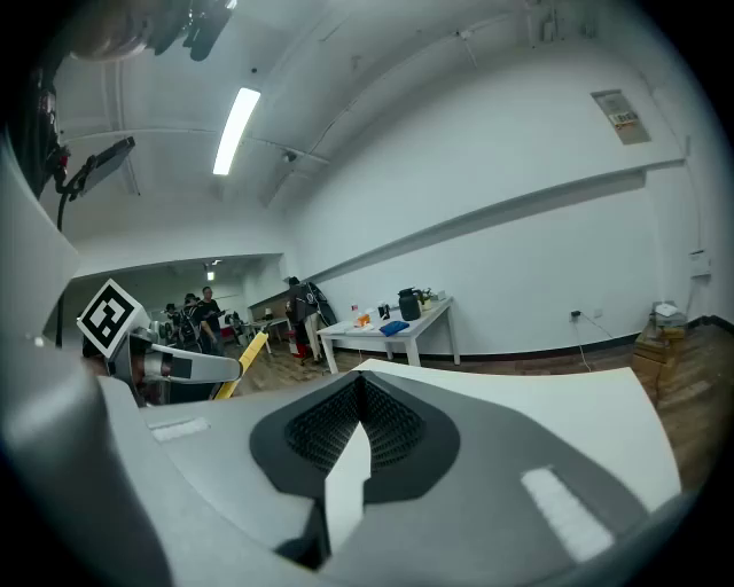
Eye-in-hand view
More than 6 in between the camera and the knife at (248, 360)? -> yes
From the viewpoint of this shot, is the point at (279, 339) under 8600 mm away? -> yes
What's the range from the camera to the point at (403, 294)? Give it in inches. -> roughly 46.2 in
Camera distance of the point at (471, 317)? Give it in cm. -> roughly 148.4 cm
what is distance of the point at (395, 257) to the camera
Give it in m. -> roughly 1.917 m
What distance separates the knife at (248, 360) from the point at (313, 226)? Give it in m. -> roughly 2.870 m
